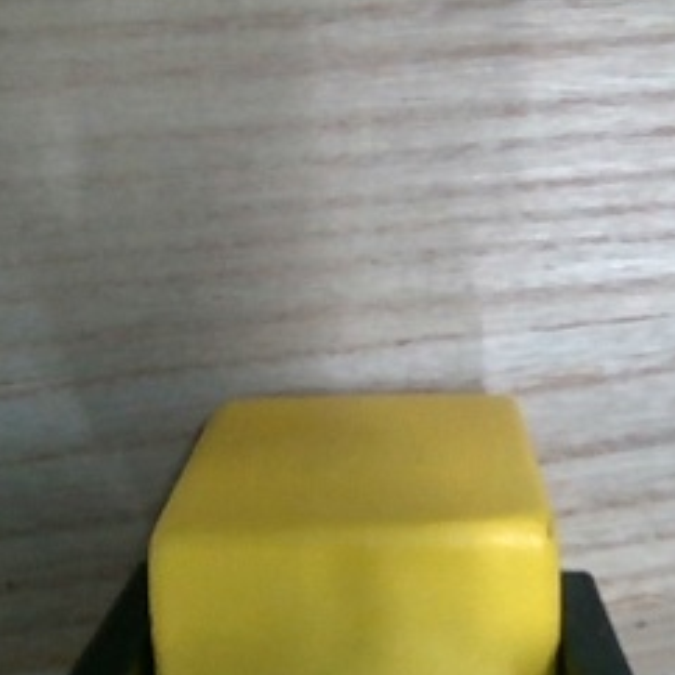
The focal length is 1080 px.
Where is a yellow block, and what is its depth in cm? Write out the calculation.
Position in the image: (352, 634)
Endpoints: (155, 645), (559, 633)
Apparent span = √((559 − 155)² + (645 − 633)²) = 404 px
Real span ≈ 5.0 cm
Depth = focal length × real span / apparent span = 1080 × 5.0 / 404 = 13.4 cm
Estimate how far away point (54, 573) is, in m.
0.183
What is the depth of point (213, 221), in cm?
17.6
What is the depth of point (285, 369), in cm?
18.2
